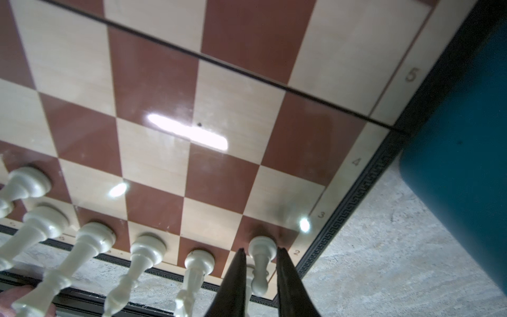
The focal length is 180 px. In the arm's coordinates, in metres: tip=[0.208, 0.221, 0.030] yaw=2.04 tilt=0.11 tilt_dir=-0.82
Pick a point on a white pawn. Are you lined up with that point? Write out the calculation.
White pawn: pixel (259, 271)
Going straight down, the gripper lands at: (258, 258)
Offset right in the picture ≈ 0.001 m
Offset up in the picture ≈ 0.000 m
Picture right, in the arm's axes = (cos(yaw), sin(yaw)) = (cos(2.04), sin(2.04)) = (-0.452, 0.892)
Picture up, in the arm's axes = (-sin(yaw), cos(yaw)) = (-0.892, -0.452)
Move = offset right * picture right + offset up * picture up = 0.001 * (-0.452, 0.892) + 0.000 * (-0.892, -0.452) = (0.000, 0.001) m
Target = tip + move = (0.208, 0.221) + (0.000, 0.001) = (0.208, 0.222) m
Length of the move = sqrt(0.000^2 + 0.001^2) = 0.001 m
Lined up (within 0.02 m)? 0.001 < 0.02, so yes
